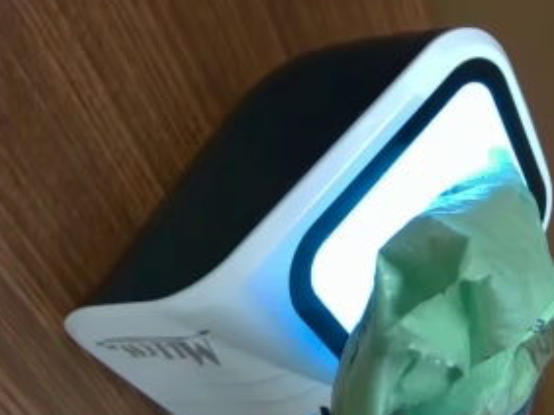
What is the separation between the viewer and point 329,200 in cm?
14.8

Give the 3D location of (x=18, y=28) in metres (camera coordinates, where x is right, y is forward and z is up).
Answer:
(-0.064, 0.170, 0.045)

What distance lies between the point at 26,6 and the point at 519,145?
5.45 inches

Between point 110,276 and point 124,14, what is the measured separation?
75mm

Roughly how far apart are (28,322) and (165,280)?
0.046 metres

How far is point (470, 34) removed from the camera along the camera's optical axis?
16.0 cm

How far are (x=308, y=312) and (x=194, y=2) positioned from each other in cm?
11.0

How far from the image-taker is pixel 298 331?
15.2 cm

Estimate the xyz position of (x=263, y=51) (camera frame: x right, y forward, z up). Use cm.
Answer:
(-0.4, 22.8, 5.5)

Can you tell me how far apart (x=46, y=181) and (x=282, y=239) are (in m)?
0.072

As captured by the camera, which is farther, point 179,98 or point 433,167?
point 179,98

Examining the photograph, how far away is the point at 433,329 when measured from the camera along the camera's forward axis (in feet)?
0.288

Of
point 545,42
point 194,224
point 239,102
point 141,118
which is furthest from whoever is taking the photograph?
point 545,42

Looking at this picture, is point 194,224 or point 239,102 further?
point 239,102

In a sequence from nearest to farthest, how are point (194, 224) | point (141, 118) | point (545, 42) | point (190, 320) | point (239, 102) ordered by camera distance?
point (190, 320), point (194, 224), point (141, 118), point (239, 102), point (545, 42)

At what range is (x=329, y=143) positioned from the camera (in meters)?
0.151

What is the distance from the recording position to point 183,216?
0.592 feet

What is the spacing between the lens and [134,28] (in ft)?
0.631

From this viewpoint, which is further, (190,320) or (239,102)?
(239,102)

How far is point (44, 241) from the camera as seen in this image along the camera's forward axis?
17.8cm

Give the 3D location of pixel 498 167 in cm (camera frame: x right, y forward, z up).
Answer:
(6.3, 17.5, 1.1)

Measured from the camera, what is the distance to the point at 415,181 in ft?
0.523

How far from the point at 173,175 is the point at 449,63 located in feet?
0.306
